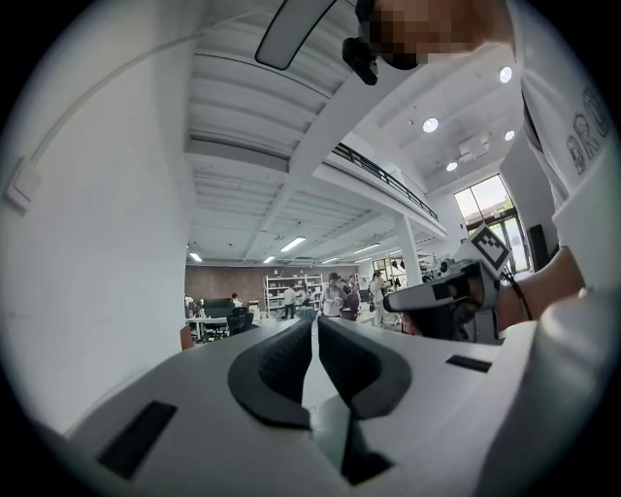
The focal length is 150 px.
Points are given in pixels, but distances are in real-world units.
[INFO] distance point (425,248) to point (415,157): 4.20 metres.
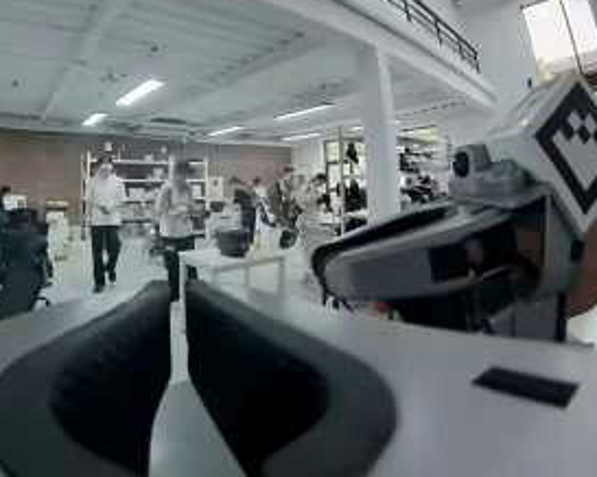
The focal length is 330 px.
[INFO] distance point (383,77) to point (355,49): 0.38 metres.
